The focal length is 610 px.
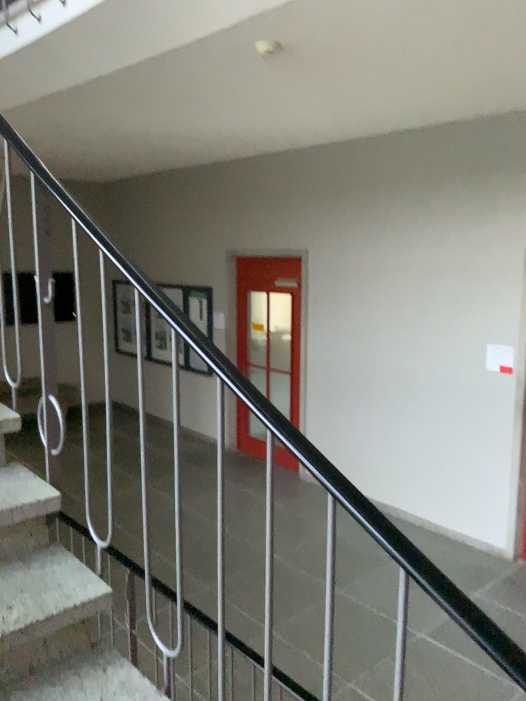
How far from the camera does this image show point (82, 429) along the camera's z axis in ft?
5.63

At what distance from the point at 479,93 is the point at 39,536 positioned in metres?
3.61

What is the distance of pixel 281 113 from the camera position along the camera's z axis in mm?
4358

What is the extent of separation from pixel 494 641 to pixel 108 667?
1038mm

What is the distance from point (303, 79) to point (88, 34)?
47.4 inches

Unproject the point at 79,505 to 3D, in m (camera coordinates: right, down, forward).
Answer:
(-0.53, 0.45, 1.77)

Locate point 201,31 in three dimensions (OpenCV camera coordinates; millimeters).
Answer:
(-283, -1473, 2772)

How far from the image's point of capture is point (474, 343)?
485 centimetres

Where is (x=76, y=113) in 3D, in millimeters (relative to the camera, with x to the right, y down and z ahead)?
(-1322, -1680, 4273)

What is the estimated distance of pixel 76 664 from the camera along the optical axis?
4.96 feet

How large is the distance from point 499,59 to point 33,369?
278 centimetres

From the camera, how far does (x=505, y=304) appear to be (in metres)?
4.61

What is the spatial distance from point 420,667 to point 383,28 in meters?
3.42

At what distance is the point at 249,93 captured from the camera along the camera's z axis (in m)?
3.77

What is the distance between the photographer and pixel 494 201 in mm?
4630

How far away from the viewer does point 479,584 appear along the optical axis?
187 inches

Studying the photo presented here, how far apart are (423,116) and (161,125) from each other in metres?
2.00

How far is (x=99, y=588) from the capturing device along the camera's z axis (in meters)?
1.57
